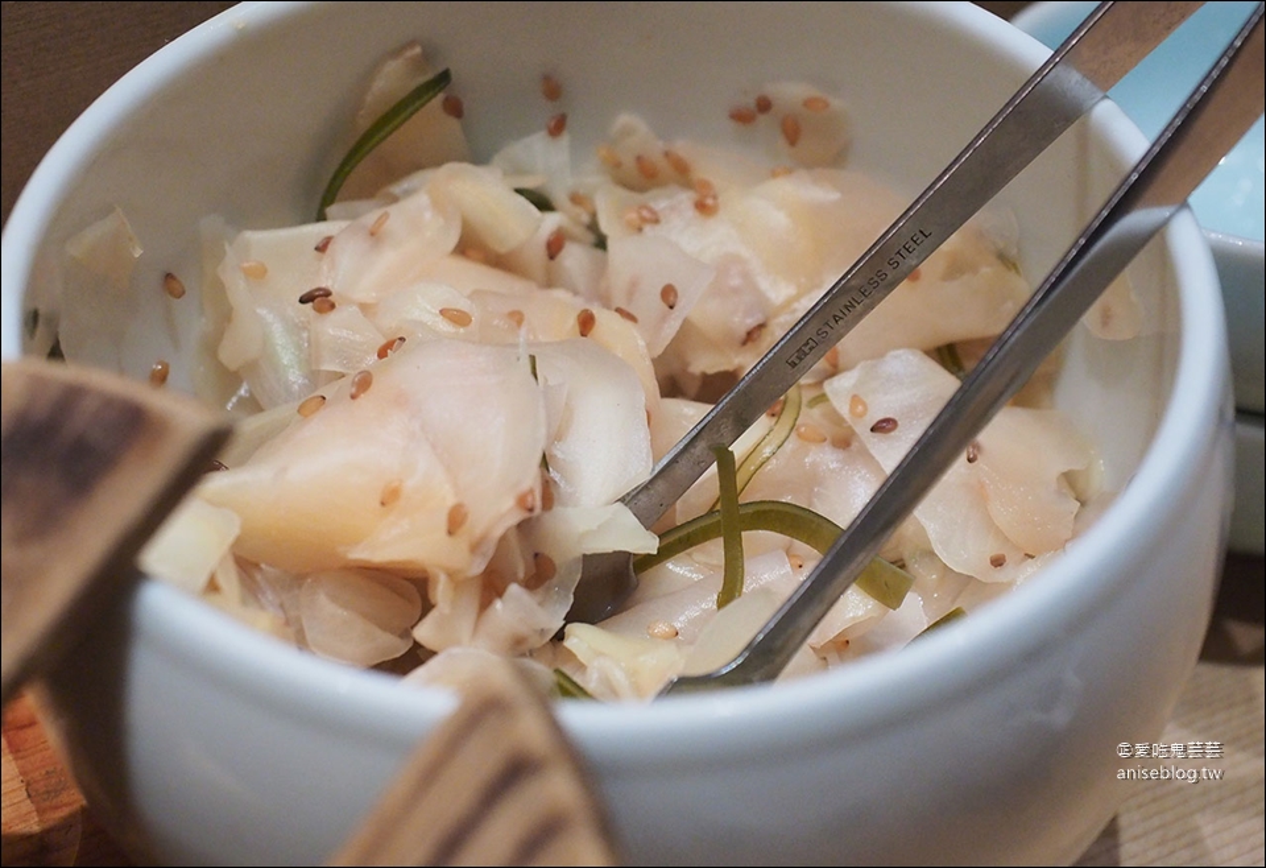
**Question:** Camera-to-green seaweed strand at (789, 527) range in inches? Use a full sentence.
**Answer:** Measured from the camera, the green seaweed strand at (789, 527) is 8.3 inches away.

